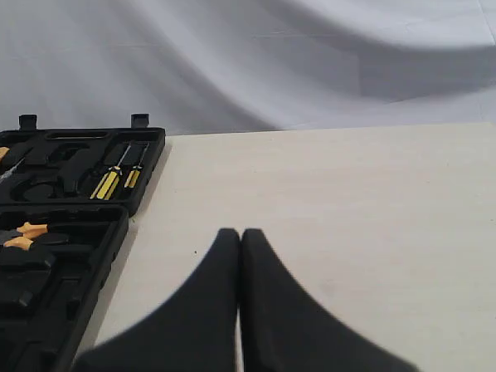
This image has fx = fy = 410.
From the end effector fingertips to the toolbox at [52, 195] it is 17.7 in.
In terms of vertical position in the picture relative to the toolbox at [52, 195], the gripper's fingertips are further down.
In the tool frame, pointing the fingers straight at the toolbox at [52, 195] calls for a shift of 8.6 in left and 6.0 in down.
